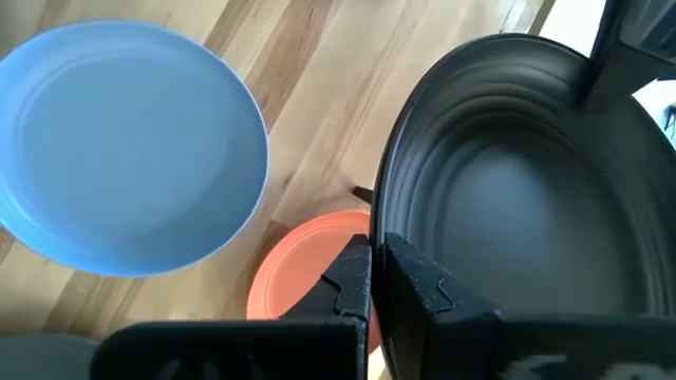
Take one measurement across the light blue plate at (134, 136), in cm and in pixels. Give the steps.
Physical span ≈ 20.0 cm
Edge pixels: (134, 22), (134, 276)
Span in pixels = 276 - 22 = 254 px
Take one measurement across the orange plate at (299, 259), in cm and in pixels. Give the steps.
Physical span ≈ 14.6 cm
Edge pixels: (247, 311), (351, 210)
Span in pixels = sqrt((351 - 247)^2 + (311 - 210)^2) = 145 px
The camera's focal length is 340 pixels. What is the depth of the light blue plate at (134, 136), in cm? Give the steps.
Depth = focal length * physical span / span in pixels = 340 * 20.0 / 254 = 26.8 cm
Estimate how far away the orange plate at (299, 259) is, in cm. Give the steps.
Depth = focal length * physical span / span in pixels = 340 * 14.6 / 145 = 34.2 cm
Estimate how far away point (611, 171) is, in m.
0.18
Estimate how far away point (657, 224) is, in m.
0.17
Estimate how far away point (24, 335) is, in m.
0.27
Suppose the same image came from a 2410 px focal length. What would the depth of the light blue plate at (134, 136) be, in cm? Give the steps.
Depth = focal length * physical span / span in pixels = 2410 * 20.0 / 254 = 189.8 cm
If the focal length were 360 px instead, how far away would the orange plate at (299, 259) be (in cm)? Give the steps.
Depth = focal length * physical span / span in pixels = 360 * 14.6 / 145 = 36.2 cm
